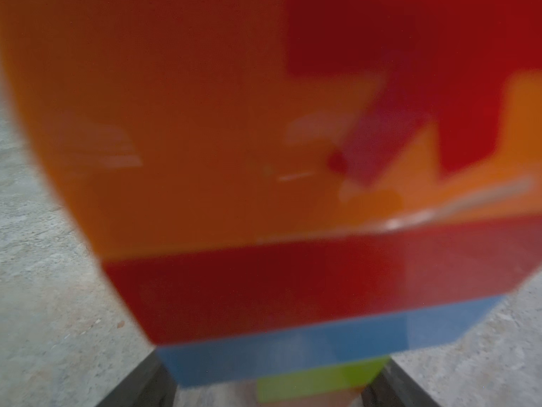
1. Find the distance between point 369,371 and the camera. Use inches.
2.6
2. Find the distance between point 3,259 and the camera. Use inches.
5.3
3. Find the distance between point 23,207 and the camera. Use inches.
6.6
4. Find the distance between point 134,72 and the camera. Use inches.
1.3
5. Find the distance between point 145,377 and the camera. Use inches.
2.8
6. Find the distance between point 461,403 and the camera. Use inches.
3.3
